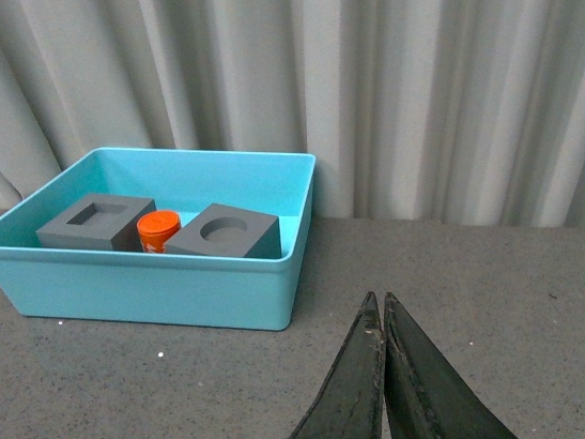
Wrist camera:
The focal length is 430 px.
Sideways, where's the orange cylinder compared to the fingertips?
1: left by 8 inches 2: right by 8 inches
-> 1: left by 8 inches
How far past the fingertips, in the pointing direction, is the orange cylinder?
1: 12 inches 2: 3 inches 3: 6 inches
-> 1: 12 inches
